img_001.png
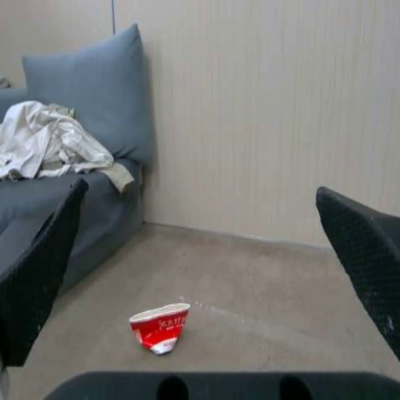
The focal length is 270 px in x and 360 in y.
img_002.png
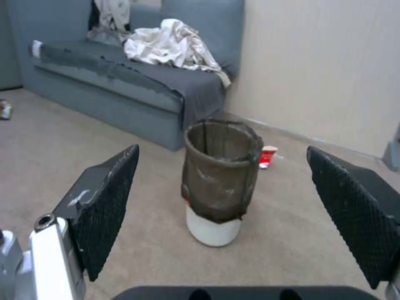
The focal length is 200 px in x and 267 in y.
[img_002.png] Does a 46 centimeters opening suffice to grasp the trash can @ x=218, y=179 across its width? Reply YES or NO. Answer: YES
